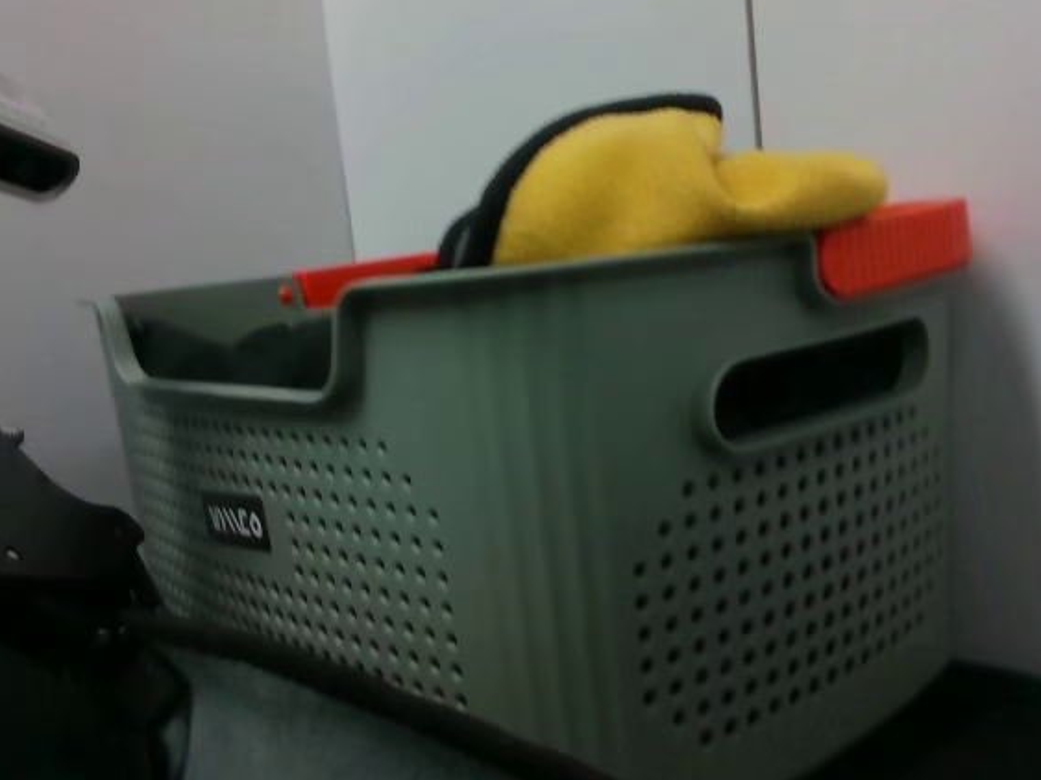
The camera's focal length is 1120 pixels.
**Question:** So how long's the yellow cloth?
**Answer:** Roughly 11.7 cm.

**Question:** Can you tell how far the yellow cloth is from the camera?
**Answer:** Roughly 33.6 cm.

